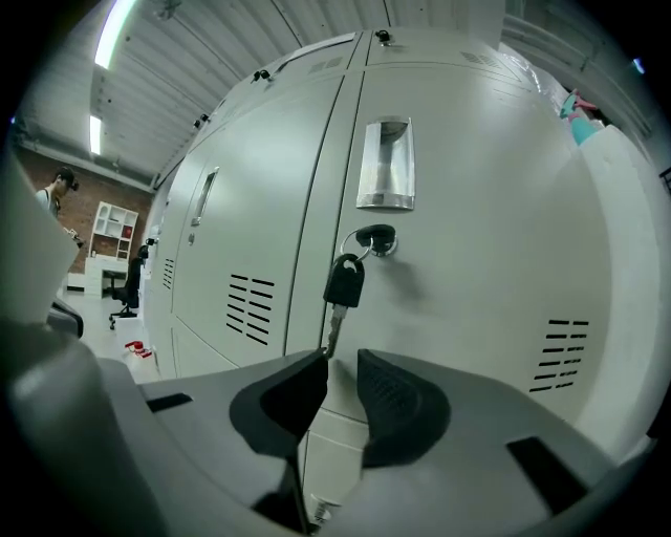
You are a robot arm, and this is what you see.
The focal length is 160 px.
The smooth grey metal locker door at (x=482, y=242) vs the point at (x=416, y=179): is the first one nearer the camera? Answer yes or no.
Yes
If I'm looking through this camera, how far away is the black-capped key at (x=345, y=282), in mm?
The black-capped key at (x=345, y=282) sits about 108mm away.
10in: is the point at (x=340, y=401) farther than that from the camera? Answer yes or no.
No
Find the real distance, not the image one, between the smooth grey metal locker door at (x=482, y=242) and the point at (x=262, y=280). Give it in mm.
I get 216mm.
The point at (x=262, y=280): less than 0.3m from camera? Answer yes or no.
Yes
